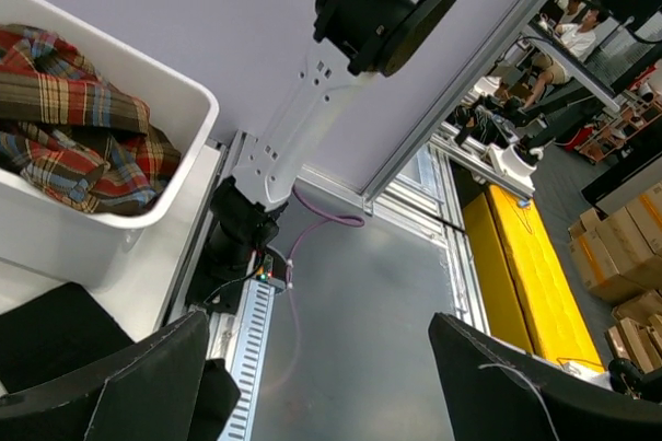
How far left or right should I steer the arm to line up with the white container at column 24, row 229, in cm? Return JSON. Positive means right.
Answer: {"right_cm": -28.6}
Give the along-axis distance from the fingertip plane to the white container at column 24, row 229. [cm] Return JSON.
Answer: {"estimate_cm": 20.2}
